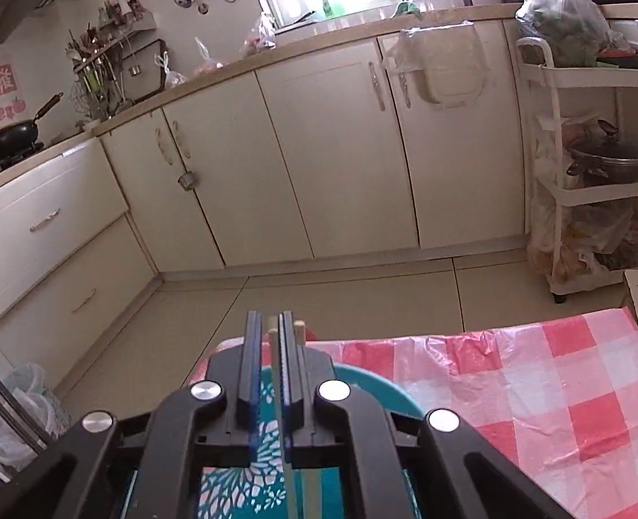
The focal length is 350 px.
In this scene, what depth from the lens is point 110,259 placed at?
1.184m

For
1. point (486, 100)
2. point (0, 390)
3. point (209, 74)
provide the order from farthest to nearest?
point (209, 74), point (486, 100), point (0, 390)

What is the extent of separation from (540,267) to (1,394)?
1248 mm

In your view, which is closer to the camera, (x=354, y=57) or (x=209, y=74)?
(x=354, y=57)

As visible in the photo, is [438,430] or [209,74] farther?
[209,74]

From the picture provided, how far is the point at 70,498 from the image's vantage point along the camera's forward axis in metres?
0.038

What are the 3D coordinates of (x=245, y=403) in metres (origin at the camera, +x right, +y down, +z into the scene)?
(-0.016, 0.034, 0.075)

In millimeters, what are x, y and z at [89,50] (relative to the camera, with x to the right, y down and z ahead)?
(-1142, -1067, 1256)

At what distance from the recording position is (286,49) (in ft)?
2.791

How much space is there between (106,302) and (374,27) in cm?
131.0

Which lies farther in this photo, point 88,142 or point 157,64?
point 157,64

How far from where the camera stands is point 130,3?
1168mm

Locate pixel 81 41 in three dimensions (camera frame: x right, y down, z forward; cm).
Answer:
(-120.5, -114.4, 124.0)

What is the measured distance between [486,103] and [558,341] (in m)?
0.754

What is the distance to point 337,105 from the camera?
0.915 m

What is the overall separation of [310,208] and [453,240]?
480 mm

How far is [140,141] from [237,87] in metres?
0.440

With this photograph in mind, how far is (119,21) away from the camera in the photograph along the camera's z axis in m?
1.192

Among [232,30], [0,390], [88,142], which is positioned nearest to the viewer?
[0,390]

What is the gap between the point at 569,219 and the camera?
729 millimetres

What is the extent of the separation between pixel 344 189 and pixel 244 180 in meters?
0.331

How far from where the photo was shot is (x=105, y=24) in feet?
3.953

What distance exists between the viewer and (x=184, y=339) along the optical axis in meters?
1.123
